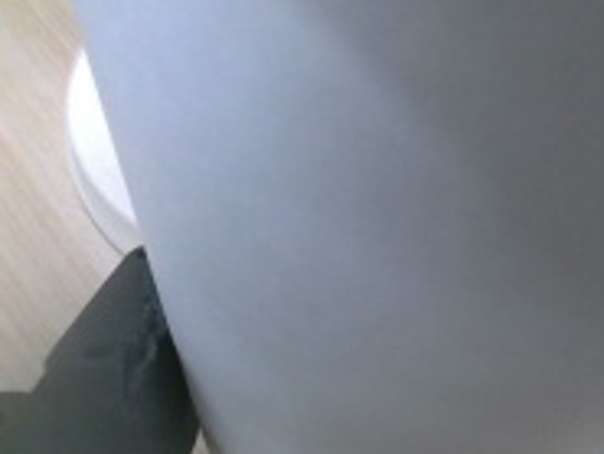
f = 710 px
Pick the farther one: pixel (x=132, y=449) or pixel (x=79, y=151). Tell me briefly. Pixel (x=79, y=151) is farther.
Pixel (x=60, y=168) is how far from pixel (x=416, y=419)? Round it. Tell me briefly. ~0.11 meters
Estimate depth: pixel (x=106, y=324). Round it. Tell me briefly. The camera is 0.08 meters from pixel (x=106, y=324).
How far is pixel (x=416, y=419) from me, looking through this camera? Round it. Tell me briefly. It's roughly 0.06 meters from the lens.
